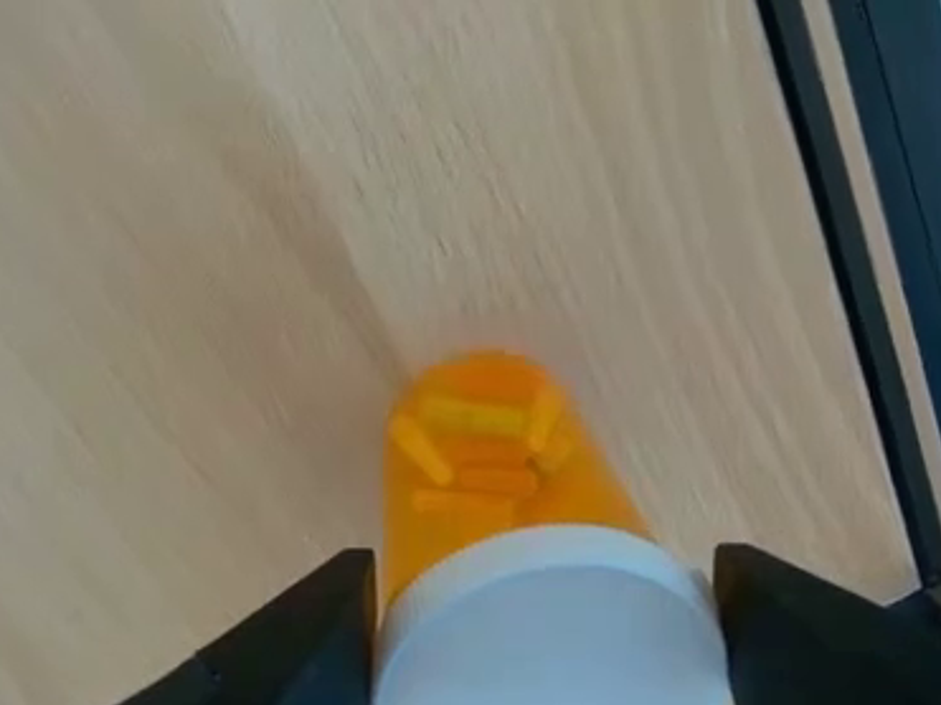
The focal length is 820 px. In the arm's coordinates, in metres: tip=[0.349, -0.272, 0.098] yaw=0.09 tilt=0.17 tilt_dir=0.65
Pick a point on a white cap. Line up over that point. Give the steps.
White cap: at (551, 688)
Spot straight below the gripper: (536, 591)
Offset right in the picture: about -0.001 m
Offset up in the picture: about -0.005 m
Picture right, in the arm's axes = (cos(yaw), sin(yaw)) = (cos(0.09), sin(0.09)) = (0.996, 0.090)
Picture up, in the arm's axes = (-sin(yaw), cos(yaw)) = (-0.090, 0.996)
Move = offset right * picture right + offset up * picture up = -0.001 * (0.996, 0.090) + (-0.005) * (-0.090, 0.996) = (-0.001, -0.005) m
Target = tip + move = (0.349, -0.272) + (-0.001, -0.005) = (0.348, -0.277) m
Distance to move = sqrt((-0.001)^2 + (-0.005)^2) = 0.005 m
Lined up to begin with (within 0.02 m)? 0.005 < 0.02, so yes
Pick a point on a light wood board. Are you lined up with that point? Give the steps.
Light wood board: at (77, 242)
Spot straight below the gripper: (536, 591)
Offset right in the picture: about -0.069 m
Offset up in the picture: about 0.045 m
Picture right, in the arm's axes = (cos(yaw), sin(yaw)) = (cos(0.09), sin(0.09)) = (0.996, 0.090)
Picture up, in the arm's axes = (-sin(yaw), cos(yaw)) = (-0.090, 0.996)
Move = offset right * picture right + offset up * picture up = -0.069 * (0.996, 0.090) + 0.045 * (-0.090, 0.996) = (-0.073, 0.039) m
Target = tip + move = (0.349, -0.272) + (-0.073, 0.039) = (0.276, -0.233) m
Distance to move = sqrt((-0.073)^2 + 0.039^2) = 0.083 m
Lined up (within 0.02 m)? 0.083 >= 0.02, so no
